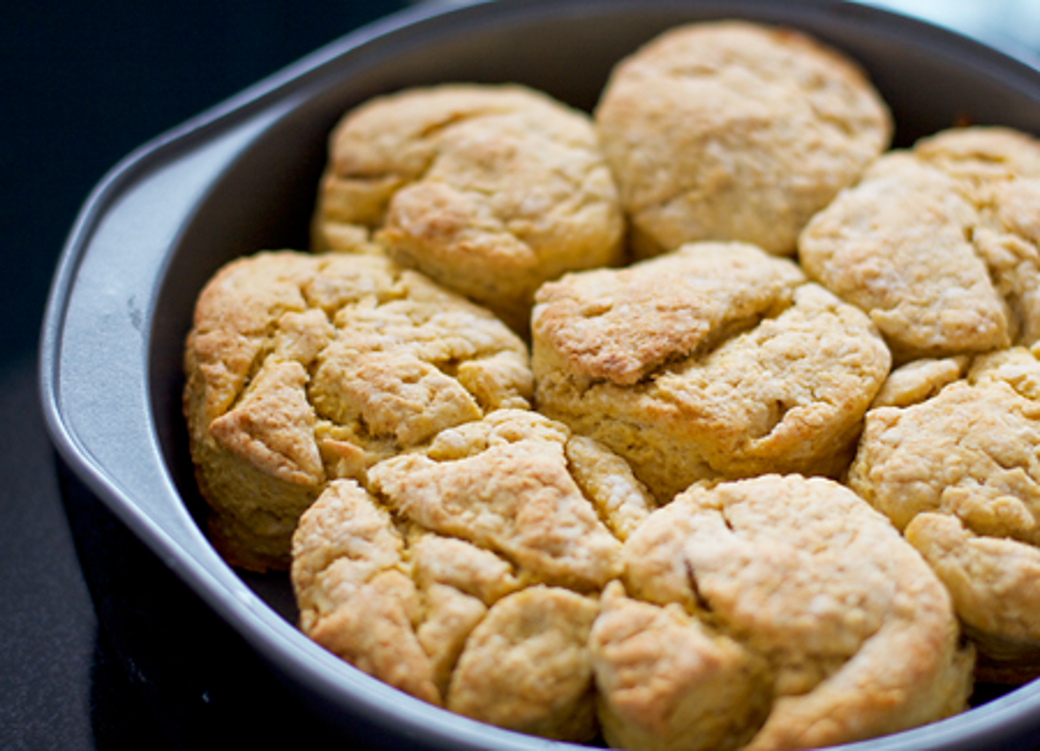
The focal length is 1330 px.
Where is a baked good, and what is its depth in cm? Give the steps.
Location: (472, 571)
Endpoints: (296, 590), (620, 558)
Apparent size = sqrt((620 - 296)**2 + (590 - 558)**2) = 326 px
Real size ~ 5.8 cm
Depth = focal length * real size / apparent size = 1330 * 5.8 / 326 = 23.7 cm
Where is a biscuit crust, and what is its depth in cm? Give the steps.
Location: (708, 363)
Endpoints: (537, 345), (879, 387)
Apparent size = sqrt((879 - 537)**2 + (387 - 345)**2) = 345 px
Real size ~ 6.7 cm
Depth = focal length * real size / apparent size = 1330 * 6.7 / 345 = 25.8 cm
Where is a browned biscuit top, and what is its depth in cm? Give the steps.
Location: (736, 135)
Endpoints: (606, 151), (886, 112)
Apparent size = sqrt((886 - 606)**2 + (151 - 112)**2) = 283 px
Real size ~ 6.5 cm
Depth = focal length * real size / apparent size = 1330 * 6.5 / 283 = 30.5 cm
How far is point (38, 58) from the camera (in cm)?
38.7
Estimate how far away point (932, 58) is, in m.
0.34
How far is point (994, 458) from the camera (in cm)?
24.3
